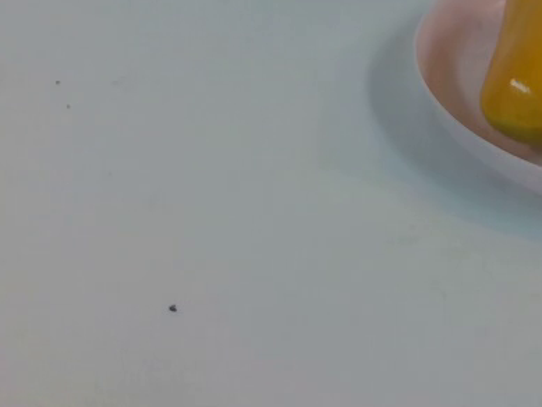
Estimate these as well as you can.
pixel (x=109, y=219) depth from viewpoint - 12.8 inches.
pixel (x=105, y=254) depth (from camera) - 12.3 inches.
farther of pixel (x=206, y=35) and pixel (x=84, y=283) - Pixel (x=206, y=35).
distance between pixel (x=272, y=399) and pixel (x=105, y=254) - 3.6 inches.
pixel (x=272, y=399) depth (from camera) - 10.2 inches.
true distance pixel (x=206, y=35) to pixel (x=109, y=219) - 5.2 inches.
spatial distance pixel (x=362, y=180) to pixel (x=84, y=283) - 4.4 inches.
